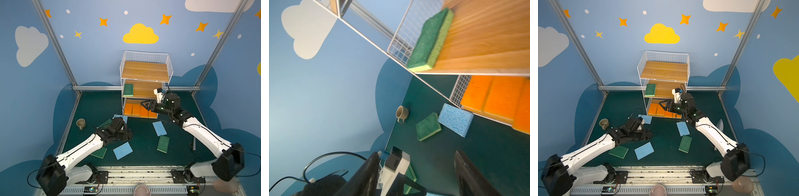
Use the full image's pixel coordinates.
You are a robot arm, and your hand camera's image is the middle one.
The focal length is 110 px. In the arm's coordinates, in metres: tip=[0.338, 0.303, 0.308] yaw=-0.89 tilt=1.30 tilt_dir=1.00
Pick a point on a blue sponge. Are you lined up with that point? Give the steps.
Blue sponge: pixel (455, 121)
Going straight down, the gripper lands at: (513, 182)
Offset right in the picture: about -0.088 m
Offset up in the picture: about 0.166 m
Picture right, in the arm's axes = (cos(yaw), sin(yaw)) = (cos(-0.89), sin(-0.89)) = (0.629, -0.777)
Picture up, in the arm's axes = (-sin(yaw), cos(yaw)) = (0.777, 0.629)
Move = offset right * picture right + offset up * picture up = -0.088 * (0.629, -0.777) + 0.166 * (0.777, 0.629) = (0.074, 0.173) m
Target = tip + move = (0.338, 0.303) + (0.074, 0.173) = (0.412, 0.476) m
Length of the move = sqrt(0.074^2 + 0.173^2) = 0.188 m
Lined up (within 0.02 m)? 0.188 >= 0.02, so no
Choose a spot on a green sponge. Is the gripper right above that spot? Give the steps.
Green sponge: pixel (428, 126)
Going straight down, the gripper lands at: (513, 182)
Offset right in the picture: about -0.207 m
Offset up in the picture: about 0.187 m
Picture right, in the arm's axes = (cos(yaw), sin(yaw)) = (cos(-0.89), sin(-0.89)) = (0.629, -0.777)
Picture up, in the arm's axes = (-sin(yaw), cos(yaw)) = (0.777, 0.629)
Move = offset right * picture right + offset up * picture up = -0.207 * (0.629, -0.777) + 0.187 * (0.777, 0.629) = (0.015, 0.278) m
Target = tip + move = (0.338, 0.303) + (0.015, 0.278) = (0.353, 0.581) m
Length of the move = sqrt(0.015^2 + 0.278^2) = 0.278 m
Lined up (within 0.02 m)? 0.278 >= 0.02, so no
